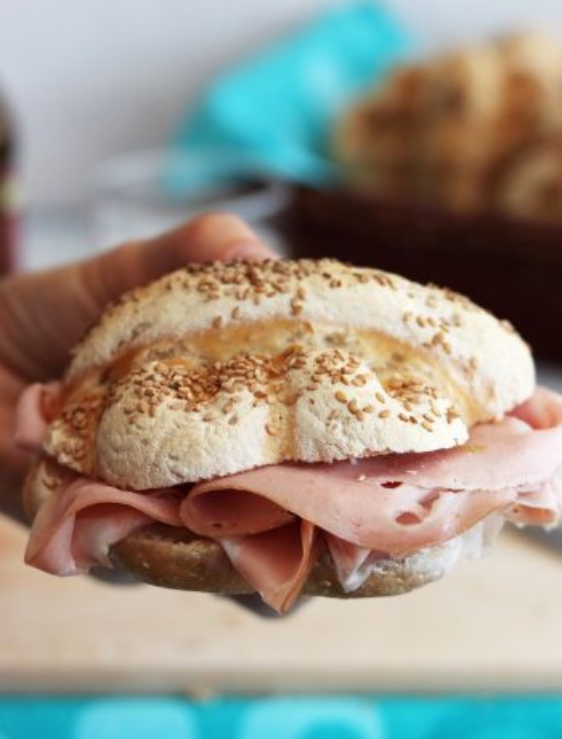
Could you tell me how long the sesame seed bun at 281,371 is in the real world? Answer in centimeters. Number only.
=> 10.8
